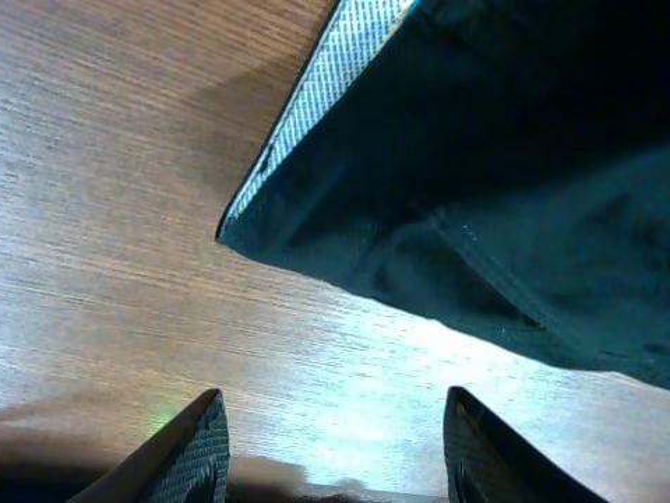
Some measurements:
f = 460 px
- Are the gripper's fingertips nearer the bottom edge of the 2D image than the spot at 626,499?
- No.
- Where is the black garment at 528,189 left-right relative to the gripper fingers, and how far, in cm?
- Around 5.5 cm right.
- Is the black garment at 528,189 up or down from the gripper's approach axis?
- Move the gripper up.
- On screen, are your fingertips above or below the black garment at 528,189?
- The fingertips appear below the black garment at 528,189 in the shot.
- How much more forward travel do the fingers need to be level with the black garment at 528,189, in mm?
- Roughly 55 mm ahead of the tips.
